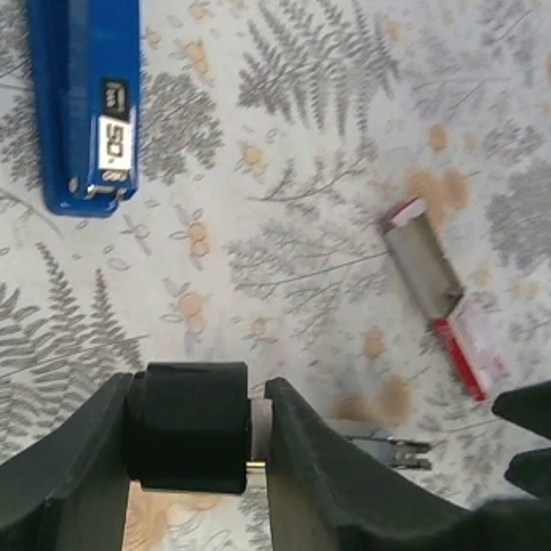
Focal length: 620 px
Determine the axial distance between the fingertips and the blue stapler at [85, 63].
Roughly 0.141 m
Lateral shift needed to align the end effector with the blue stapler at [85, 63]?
Left: 0.044 m
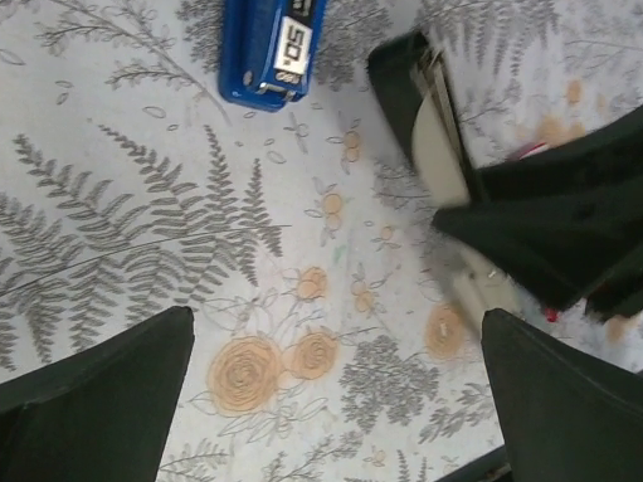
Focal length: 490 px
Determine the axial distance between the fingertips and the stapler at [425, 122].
Roughly 0.097 m
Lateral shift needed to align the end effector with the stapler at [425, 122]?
Right: 0.038 m
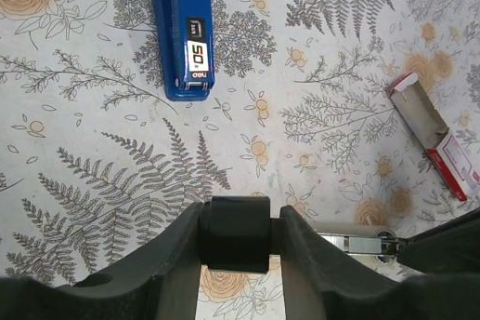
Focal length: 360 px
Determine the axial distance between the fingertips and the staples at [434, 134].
Roughly 0.183 m
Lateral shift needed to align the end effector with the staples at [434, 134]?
Right: 0.195 m
